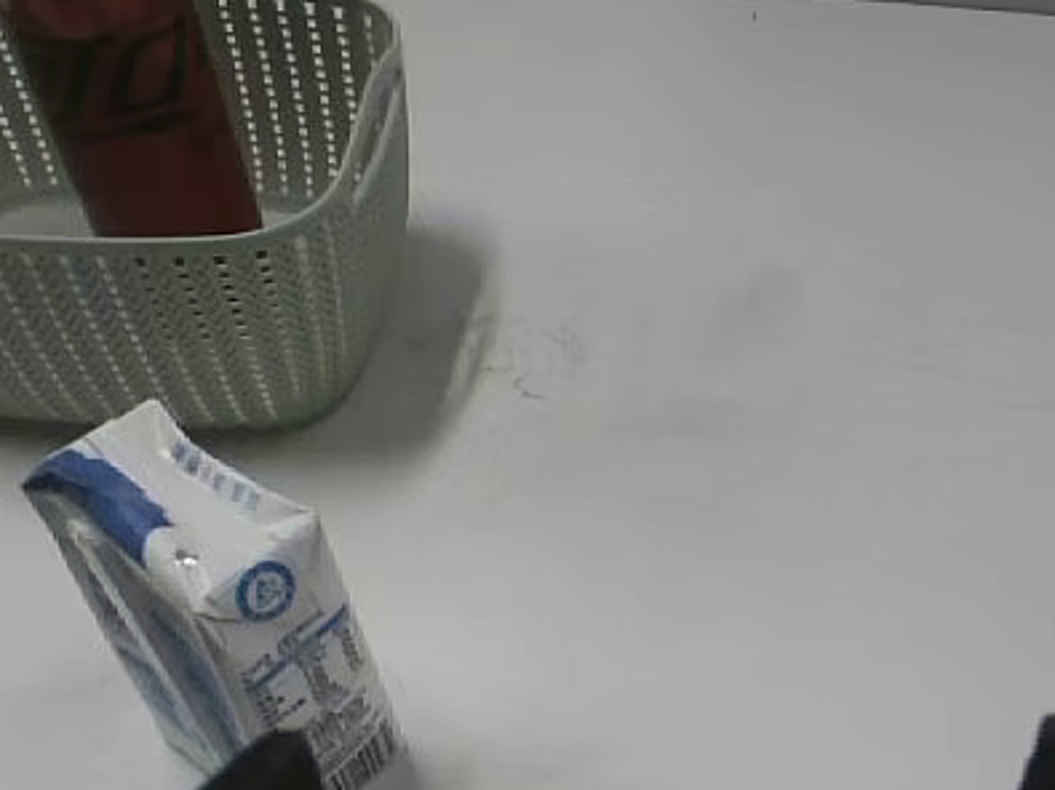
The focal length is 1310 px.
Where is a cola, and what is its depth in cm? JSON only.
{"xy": [137, 105], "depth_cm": 40.0}
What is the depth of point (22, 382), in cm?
42.0
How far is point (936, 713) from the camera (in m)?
0.37
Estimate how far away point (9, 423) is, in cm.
46.1
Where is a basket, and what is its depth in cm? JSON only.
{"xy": [153, 300], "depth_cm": 37.8}
